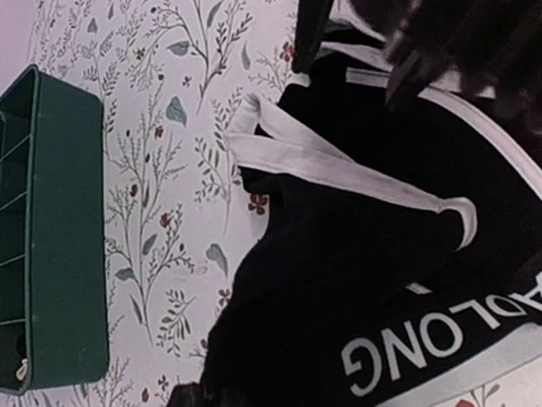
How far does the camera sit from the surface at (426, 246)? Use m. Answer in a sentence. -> The surface at (426, 246) has a depth from the camera of 0.216 metres.
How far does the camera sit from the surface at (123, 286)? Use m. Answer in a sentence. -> The surface at (123, 286) has a depth from the camera of 0.385 metres.
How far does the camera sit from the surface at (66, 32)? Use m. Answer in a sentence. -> The surface at (66, 32) has a depth from the camera of 0.547 metres.
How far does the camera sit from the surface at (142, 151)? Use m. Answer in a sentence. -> The surface at (142, 151) has a depth from the camera of 0.396 metres.
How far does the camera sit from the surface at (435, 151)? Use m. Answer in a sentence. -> The surface at (435, 151) has a depth from the camera of 0.236 metres.
